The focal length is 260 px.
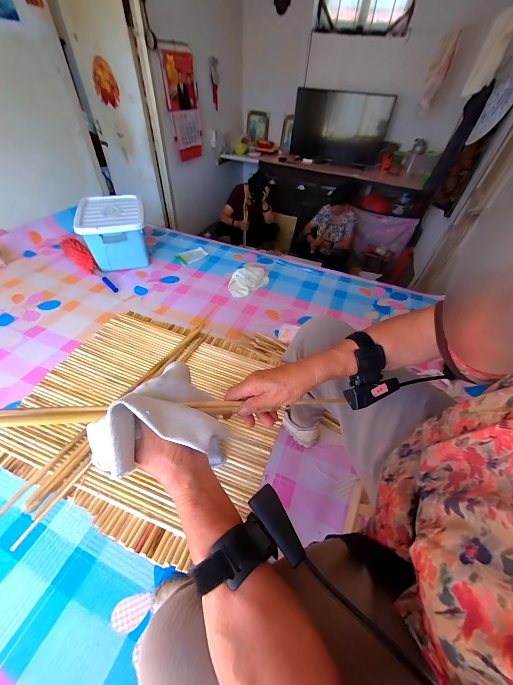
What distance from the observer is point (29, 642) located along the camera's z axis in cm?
47.4

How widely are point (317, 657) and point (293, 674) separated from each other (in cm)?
2.3

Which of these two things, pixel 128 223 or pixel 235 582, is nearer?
pixel 235 582

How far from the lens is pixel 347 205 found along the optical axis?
77.86 inches

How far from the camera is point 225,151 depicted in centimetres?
230.3

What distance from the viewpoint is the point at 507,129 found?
118.4 centimetres

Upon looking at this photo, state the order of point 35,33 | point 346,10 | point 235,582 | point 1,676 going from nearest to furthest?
point 235,582 → point 1,676 → point 35,33 → point 346,10

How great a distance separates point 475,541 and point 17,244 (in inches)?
71.55

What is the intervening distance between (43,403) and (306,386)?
0.52 meters

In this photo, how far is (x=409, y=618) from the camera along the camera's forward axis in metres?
0.26

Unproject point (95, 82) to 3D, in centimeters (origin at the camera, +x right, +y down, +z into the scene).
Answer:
(-104.7, -168.9, 167.8)

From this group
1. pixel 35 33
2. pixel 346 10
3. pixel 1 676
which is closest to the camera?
pixel 1 676

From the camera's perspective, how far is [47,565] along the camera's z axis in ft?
1.80

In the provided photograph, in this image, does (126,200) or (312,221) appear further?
(312,221)

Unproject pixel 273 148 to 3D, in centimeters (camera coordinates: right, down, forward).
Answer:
(15.7, -177.7, 236.5)

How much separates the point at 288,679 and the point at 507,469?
0.22 metres

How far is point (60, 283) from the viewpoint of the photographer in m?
1.18

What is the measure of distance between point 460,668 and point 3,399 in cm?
108.8

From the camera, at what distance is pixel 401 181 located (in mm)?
1981

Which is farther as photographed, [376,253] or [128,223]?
[376,253]

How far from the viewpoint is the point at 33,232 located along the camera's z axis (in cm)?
136.9

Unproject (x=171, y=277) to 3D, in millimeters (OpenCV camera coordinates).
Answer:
(-415, -317, 1263)

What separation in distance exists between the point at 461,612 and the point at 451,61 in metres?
2.23
